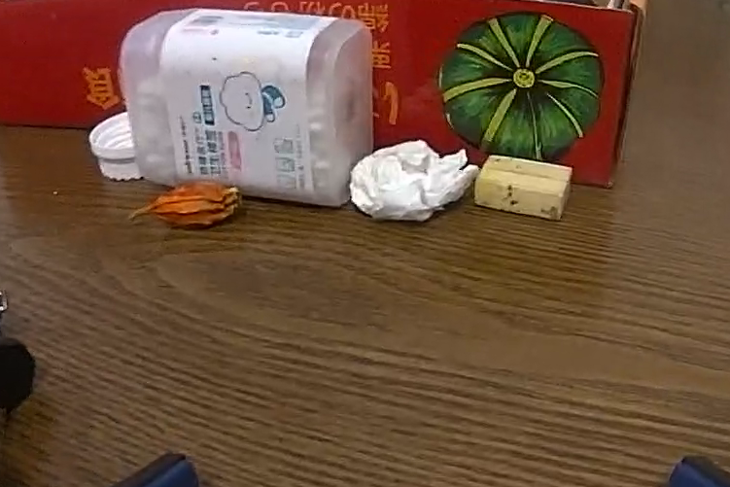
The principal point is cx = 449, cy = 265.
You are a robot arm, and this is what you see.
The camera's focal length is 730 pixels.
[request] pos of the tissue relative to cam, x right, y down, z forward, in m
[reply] (-0.013, -0.036, 0.243)
